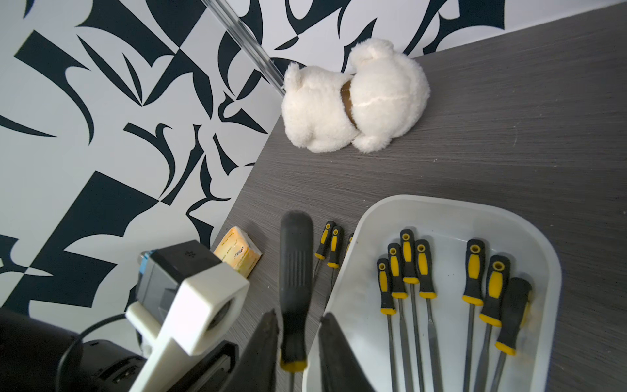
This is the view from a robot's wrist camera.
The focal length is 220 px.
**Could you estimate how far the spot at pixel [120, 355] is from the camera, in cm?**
I'd say 17cm.

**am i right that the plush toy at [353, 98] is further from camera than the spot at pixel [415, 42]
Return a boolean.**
False

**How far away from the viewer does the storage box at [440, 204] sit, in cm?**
That's 22cm.

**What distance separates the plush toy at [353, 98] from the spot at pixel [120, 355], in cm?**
Somewhere around 37cm.

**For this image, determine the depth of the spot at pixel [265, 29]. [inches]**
Approximately 22in.

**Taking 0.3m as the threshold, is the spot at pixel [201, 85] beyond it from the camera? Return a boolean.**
True

